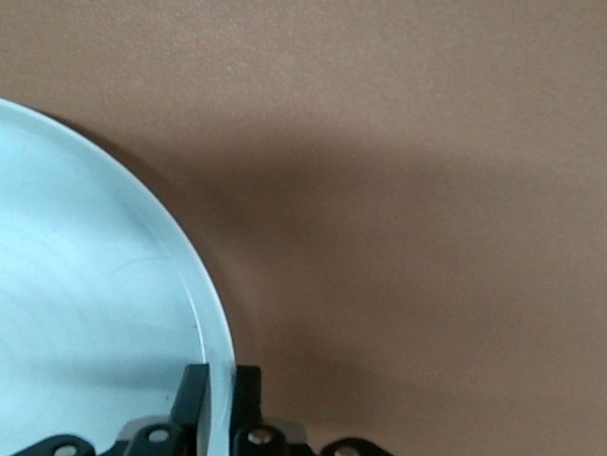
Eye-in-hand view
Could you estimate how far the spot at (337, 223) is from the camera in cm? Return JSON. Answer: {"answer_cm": 16.9}
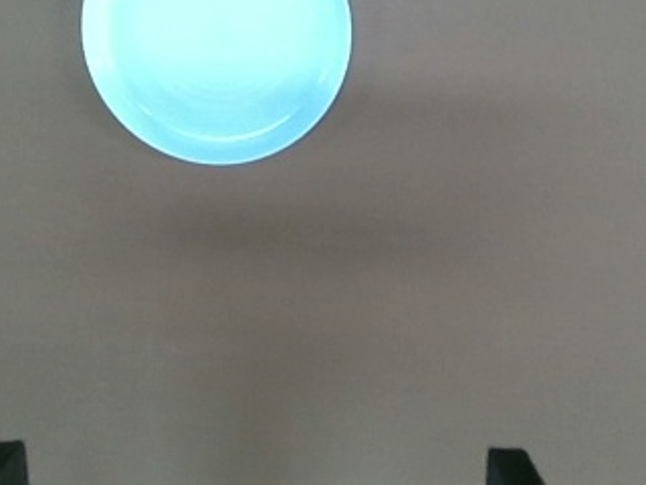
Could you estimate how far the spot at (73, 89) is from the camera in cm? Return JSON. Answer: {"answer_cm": 55.5}
